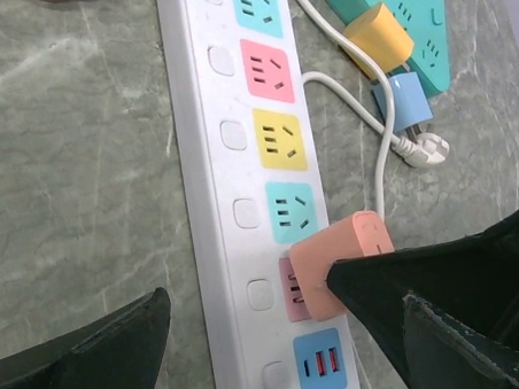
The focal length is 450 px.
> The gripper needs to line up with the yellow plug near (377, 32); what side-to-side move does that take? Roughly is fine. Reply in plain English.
The lateral offset of the yellow plug near (377, 32) from the gripper fingertips is 58 mm right.
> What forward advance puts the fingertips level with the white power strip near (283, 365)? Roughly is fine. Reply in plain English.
Only counting the approach direction, the white power strip near (283, 365) is forward of the fingertip plane by 17 mm.
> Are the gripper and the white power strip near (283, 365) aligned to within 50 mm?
no
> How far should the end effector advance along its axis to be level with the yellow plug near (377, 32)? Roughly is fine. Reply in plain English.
In the gripper's forward direction, the gap from the tips to the yellow plug near (377, 32) measures 259 mm.
